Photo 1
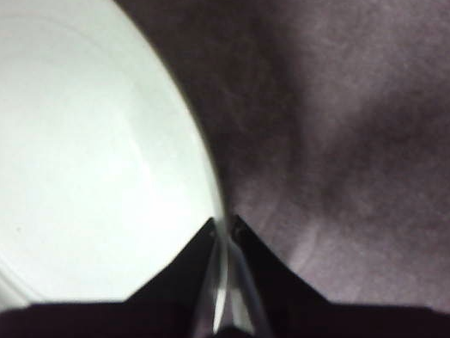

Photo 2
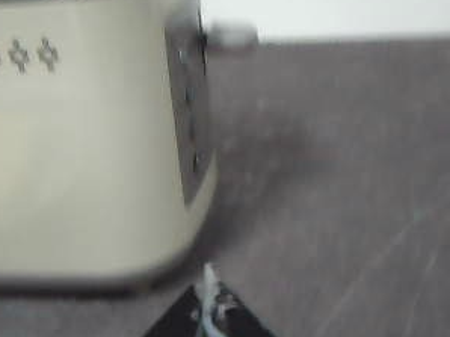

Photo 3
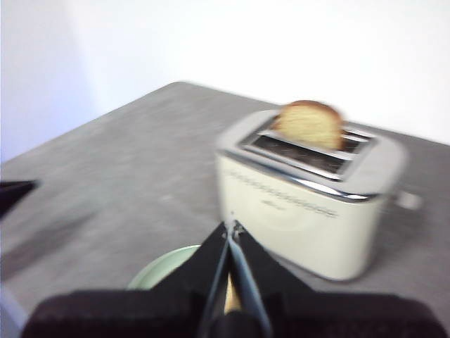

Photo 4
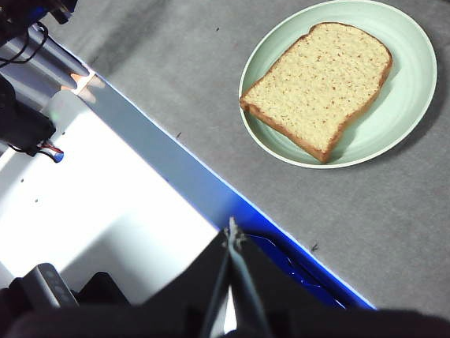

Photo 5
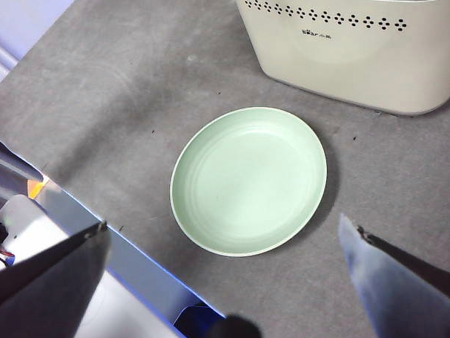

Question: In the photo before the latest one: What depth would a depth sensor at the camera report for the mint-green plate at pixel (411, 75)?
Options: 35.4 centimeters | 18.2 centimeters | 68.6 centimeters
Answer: 35.4 centimeters

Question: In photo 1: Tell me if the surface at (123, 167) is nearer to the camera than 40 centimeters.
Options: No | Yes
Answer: Yes

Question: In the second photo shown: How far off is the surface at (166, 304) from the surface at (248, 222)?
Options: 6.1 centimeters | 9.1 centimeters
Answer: 9.1 centimeters

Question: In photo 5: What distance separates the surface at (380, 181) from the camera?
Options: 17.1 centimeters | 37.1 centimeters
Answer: 37.1 centimeters

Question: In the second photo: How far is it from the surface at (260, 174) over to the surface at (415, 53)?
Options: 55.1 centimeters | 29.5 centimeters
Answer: 29.5 centimeters

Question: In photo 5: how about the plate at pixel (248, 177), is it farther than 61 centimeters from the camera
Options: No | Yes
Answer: No

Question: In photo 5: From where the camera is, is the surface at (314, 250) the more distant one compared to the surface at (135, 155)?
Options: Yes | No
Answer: No

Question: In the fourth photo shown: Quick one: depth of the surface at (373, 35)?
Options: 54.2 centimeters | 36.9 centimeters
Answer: 36.9 centimeters

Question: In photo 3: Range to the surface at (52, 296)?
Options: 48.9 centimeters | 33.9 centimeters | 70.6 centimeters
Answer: 48.9 centimeters

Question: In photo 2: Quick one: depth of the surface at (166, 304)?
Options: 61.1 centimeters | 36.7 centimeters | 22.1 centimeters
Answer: 36.7 centimeters

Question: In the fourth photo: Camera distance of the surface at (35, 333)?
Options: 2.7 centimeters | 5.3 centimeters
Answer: 5.3 centimeters

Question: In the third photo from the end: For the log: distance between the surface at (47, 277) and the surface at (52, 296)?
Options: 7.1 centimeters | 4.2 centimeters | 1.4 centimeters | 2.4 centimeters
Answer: 4.2 centimeters

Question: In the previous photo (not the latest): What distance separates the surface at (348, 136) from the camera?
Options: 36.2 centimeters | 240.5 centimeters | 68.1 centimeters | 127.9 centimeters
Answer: 36.2 centimeters

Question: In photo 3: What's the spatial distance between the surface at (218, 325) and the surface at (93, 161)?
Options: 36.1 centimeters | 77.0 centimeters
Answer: 77.0 centimeters

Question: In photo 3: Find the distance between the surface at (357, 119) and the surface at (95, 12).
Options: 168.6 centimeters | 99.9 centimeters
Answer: 99.9 centimeters

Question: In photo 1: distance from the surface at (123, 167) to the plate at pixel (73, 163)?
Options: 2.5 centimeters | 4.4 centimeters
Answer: 2.5 centimeters

